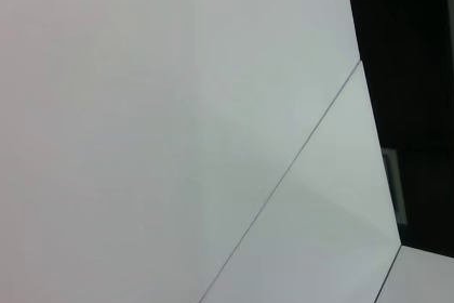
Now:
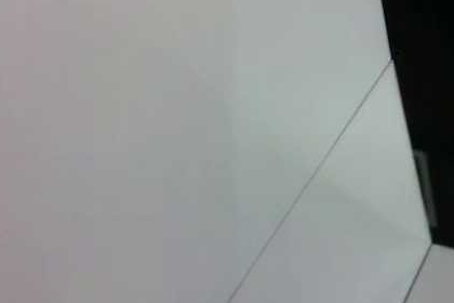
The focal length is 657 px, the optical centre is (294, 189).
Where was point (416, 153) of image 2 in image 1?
[385, 151]
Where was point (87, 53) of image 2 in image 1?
[42, 52]
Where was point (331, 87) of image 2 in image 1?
[300, 86]
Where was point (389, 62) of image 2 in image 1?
[358, 61]
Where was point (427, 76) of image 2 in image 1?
[397, 74]
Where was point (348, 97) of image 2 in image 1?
[317, 97]
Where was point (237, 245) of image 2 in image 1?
[203, 249]
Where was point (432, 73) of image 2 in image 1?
[402, 71]
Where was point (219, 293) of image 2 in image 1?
[185, 299]
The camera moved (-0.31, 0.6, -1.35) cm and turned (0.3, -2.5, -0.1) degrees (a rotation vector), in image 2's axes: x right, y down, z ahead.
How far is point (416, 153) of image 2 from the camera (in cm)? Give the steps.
Match in image 1: (385, 151)
Lens distortion: small
Corrected for the turn = (385, 151) rotated by (-0.3, 2.5, 0.1) degrees = (414, 154)
Disparity in x = 414 - 416 = -2 px, too small to triangulate
Depth ≈ 258.5 cm
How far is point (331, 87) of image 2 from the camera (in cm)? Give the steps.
Match in image 1: (300, 86)
Lens distortion: small
Corrected for the turn = (300, 86) rotated by (-0.3, 2.5, 0.1) degrees = (329, 89)
Disparity in x = 329 - 331 = -2 px, too small to triangulate
Depth ≈ 76.4 cm
